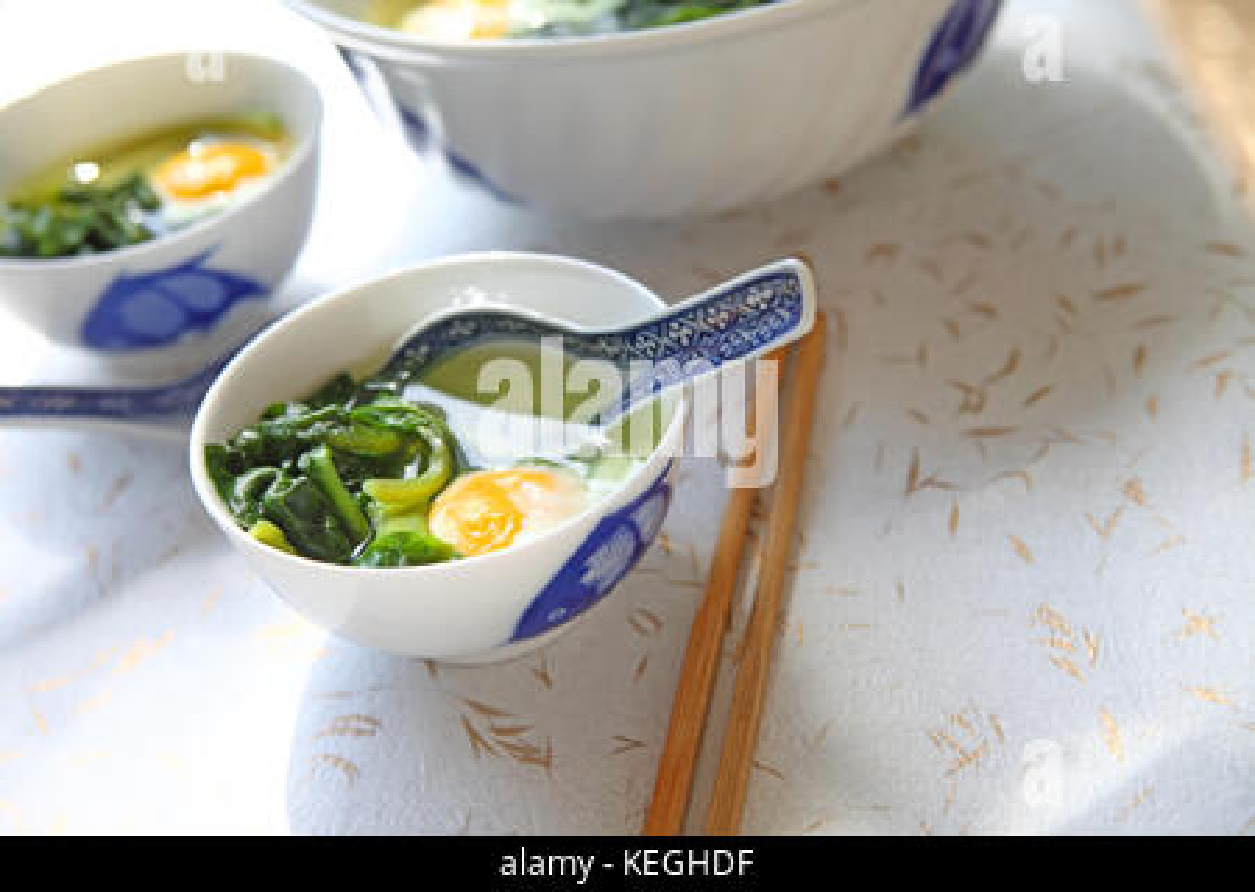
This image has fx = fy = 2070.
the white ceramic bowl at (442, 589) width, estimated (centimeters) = 10.8
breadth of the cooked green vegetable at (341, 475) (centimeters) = 4.4
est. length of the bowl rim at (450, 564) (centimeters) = 11.2
